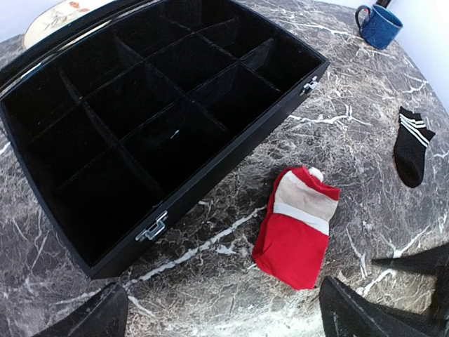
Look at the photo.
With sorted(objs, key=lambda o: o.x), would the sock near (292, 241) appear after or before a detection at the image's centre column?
after
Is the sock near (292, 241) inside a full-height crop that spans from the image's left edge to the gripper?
no
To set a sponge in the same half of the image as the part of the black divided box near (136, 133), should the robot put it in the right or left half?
left
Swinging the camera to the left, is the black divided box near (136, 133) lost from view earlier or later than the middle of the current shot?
later
